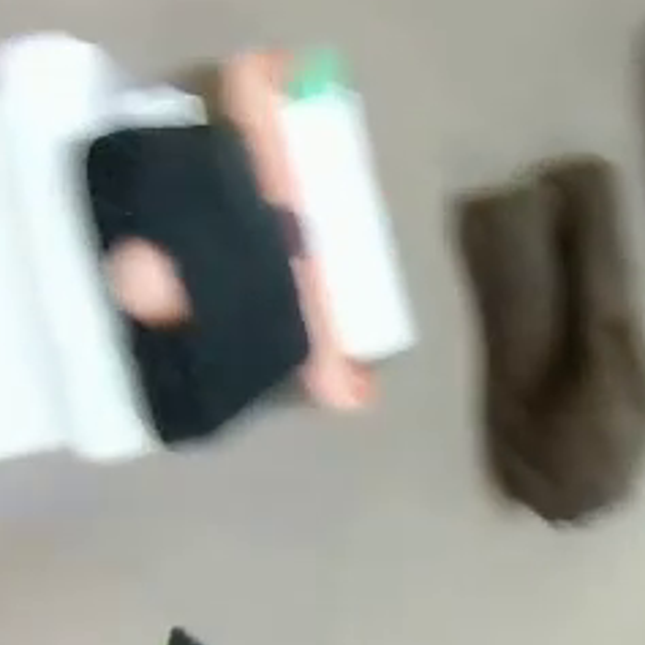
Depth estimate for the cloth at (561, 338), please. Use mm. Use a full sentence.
The depth of the cloth at (561, 338) is 460 millimetres.
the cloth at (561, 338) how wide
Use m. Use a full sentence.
The cloth at (561, 338) is roughly 0.080 metres across.
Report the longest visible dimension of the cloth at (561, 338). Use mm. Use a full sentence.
The longest measurement of the cloth at (561, 338) is around 173 millimetres.
